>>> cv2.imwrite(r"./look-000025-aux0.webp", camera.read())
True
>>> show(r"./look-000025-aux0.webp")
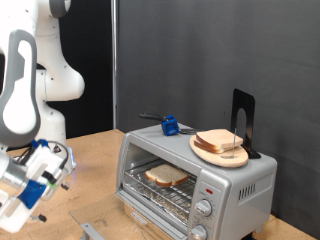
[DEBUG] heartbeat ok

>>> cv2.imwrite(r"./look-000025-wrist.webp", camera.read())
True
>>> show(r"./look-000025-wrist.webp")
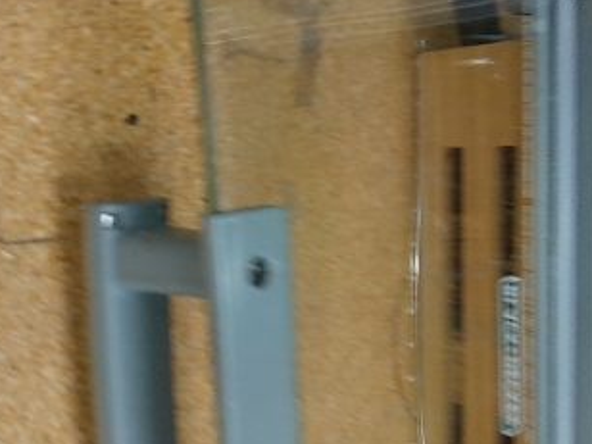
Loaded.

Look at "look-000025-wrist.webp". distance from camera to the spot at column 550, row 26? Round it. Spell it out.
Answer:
Nine inches
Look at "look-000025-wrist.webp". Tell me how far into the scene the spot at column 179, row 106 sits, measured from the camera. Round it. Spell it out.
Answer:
Seven inches
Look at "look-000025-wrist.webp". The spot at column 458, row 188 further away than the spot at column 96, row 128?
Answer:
Yep
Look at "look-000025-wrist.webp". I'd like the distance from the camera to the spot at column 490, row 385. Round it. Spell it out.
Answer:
Eleven inches
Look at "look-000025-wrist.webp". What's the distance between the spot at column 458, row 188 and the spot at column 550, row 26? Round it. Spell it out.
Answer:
Three inches
